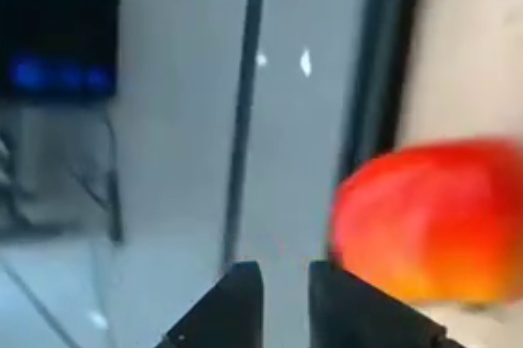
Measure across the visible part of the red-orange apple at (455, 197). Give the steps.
Actual span ~ 5.6 cm
Edges: (455, 139), (455, 302)
Span in the image = 302 - 139 = 163 px
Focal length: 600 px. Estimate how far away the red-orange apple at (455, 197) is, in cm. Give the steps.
Depth = focal length * actual span / span in the image = 600 * 5.6 / 163 = 20.6 cm
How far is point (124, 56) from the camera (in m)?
2.217
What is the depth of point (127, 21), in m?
2.185
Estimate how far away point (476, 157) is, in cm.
19.7
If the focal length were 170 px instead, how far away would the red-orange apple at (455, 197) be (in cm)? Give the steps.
Depth = focal length * actual span / span in the image = 170 * 5.6 / 163 = 5.8 cm
